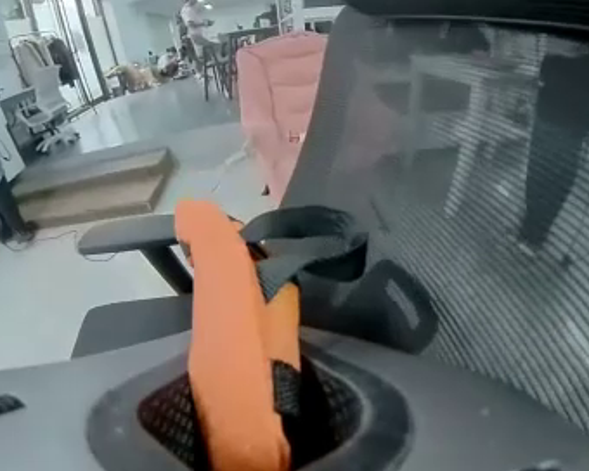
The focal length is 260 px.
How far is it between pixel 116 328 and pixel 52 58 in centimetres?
428.5

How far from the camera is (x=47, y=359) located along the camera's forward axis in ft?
2.85

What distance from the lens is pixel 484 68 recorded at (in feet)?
0.49

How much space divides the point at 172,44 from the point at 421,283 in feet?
24.00

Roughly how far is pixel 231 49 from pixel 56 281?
2789 mm

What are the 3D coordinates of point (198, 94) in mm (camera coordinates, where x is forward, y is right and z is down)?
(3071, -1285, -1914)

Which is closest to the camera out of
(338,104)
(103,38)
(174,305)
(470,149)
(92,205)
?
(470,149)

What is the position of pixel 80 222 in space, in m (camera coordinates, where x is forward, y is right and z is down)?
(1.539, -1.547, -0.049)

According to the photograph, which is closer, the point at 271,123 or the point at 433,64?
the point at 433,64

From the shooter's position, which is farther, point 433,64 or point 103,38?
point 103,38

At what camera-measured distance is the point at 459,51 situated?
166mm

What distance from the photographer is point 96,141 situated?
6.942ft

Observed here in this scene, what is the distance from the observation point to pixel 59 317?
1021 mm

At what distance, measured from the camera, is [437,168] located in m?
0.20

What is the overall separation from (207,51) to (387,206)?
3.14 m

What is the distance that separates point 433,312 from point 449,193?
3.59 inches

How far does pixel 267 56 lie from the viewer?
1123mm

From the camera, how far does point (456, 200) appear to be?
185 millimetres

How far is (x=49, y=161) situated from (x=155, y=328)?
2.63 m

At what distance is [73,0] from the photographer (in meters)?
2.77

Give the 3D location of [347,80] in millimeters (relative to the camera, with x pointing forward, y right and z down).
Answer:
(297, 72, -193)

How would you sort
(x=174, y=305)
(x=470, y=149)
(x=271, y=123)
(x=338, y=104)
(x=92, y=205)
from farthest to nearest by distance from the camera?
(x=92, y=205) > (x=271, y=123) > (x=174, y=305) > (x=338, y=104) > (x=470, y=149)
